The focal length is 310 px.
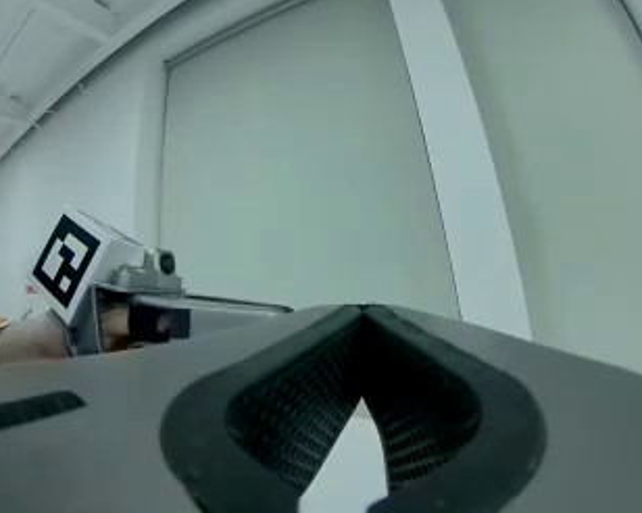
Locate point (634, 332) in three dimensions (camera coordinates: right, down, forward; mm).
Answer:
(1089, 367, 858)

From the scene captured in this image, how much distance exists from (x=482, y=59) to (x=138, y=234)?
197.9cm

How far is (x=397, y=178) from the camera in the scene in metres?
1.207

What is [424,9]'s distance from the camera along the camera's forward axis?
0.925 m

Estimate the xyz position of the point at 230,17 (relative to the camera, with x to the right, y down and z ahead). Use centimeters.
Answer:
(-58.7, -134.5, 147.4)

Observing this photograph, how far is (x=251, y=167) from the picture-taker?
59.79 inches

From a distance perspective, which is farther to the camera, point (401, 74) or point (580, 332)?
point (401, 74)

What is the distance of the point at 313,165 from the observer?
4.475 feet

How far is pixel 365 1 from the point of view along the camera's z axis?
3.883ft

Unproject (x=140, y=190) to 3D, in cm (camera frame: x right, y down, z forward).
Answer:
(-106.9, -33.0, 174.2)

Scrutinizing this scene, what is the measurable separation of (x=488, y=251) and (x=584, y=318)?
0.478 meters

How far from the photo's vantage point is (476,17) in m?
0.972

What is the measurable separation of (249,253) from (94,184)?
4.427 ft

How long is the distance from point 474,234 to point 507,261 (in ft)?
0.448

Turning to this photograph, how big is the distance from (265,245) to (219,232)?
11.64 inches

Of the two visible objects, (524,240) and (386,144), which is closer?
(524,240)

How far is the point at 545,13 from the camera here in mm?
836

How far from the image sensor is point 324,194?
1.351 metres

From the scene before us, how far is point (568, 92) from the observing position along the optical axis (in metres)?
0.862

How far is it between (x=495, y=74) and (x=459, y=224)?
65.2 cm

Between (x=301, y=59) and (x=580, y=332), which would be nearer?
(x=580, y=332)
